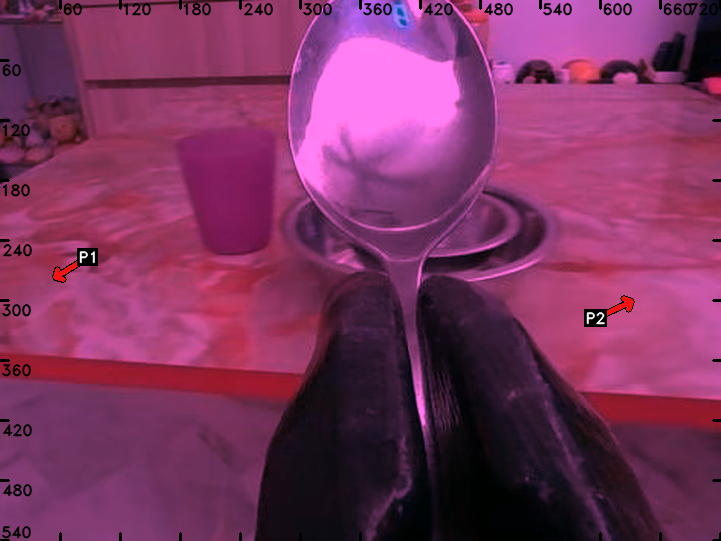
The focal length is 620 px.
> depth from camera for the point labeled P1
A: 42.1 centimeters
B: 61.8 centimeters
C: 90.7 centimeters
A: 42.1 centimeters
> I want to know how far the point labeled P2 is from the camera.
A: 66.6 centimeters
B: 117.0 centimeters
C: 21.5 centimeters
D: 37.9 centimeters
D: 37.9 centimeters
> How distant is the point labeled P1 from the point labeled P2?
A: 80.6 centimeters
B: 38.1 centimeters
B: 38.1 centimeters
